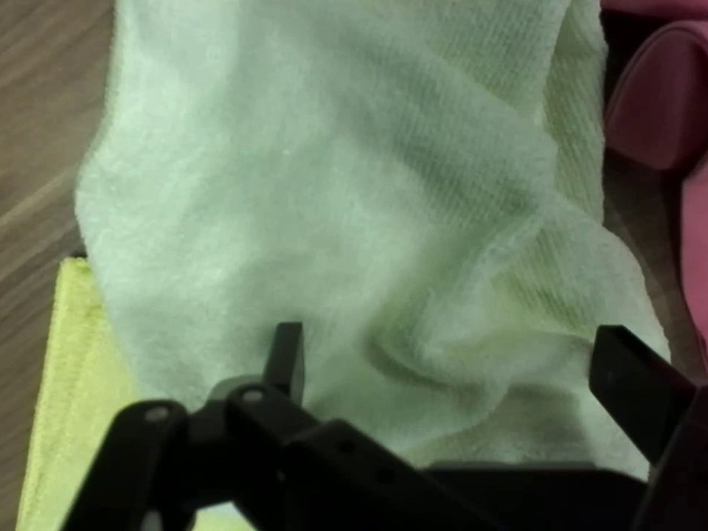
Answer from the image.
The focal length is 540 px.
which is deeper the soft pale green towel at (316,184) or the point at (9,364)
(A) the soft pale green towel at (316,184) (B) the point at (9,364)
B
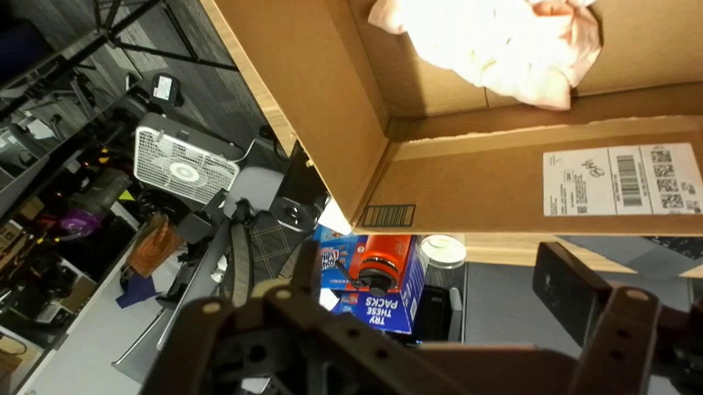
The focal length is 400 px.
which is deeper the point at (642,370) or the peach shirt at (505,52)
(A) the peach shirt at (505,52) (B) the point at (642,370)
A
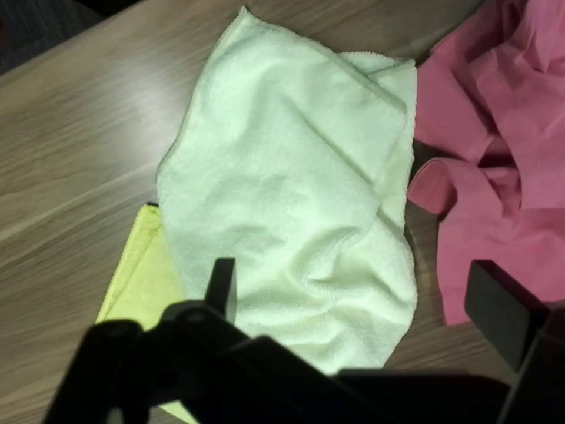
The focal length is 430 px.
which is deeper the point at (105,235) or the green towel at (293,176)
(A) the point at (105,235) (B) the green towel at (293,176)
A
